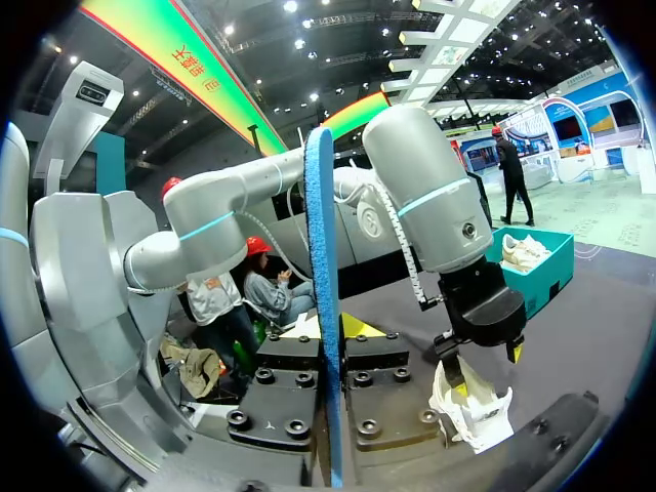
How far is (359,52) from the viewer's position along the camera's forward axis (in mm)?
3528

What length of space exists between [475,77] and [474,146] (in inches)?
95.07

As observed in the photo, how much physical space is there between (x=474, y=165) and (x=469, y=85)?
2847mm

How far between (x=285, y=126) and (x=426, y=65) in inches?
167.37

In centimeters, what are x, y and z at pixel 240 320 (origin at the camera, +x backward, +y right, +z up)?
(-132.3, -63.4, -58.0)

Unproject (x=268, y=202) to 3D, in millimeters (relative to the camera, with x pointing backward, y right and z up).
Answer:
(-2697, -830, 432)

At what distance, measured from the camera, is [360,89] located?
500.5 centimetres

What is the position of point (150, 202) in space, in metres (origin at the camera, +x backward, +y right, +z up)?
(-4.627, -5.309, 0.976)

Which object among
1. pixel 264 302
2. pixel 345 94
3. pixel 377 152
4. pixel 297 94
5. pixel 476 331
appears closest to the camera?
pixel 476 331

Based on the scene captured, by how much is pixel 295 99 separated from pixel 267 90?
909 mm

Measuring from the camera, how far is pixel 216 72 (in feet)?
9.519

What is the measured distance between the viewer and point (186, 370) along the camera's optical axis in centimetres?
125.2

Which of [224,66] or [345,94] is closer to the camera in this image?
[224,66]

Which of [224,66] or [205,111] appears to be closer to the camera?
[224,66]

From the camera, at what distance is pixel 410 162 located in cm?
19.9

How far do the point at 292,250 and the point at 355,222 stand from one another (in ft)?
2.776

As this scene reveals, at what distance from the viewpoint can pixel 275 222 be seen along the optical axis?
266.4 centimetres

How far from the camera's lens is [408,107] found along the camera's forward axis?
0.667 feet

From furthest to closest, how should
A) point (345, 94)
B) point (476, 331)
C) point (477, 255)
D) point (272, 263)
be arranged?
1. point (345, 94)
2. point (272, 263)
3. point (477, 255)
4. point (476, 331)

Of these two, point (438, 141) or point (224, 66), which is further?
point (224, 66)

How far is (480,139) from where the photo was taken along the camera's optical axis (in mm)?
5400

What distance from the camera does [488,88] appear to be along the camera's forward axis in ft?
15.476

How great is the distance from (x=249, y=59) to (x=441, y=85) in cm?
509.1
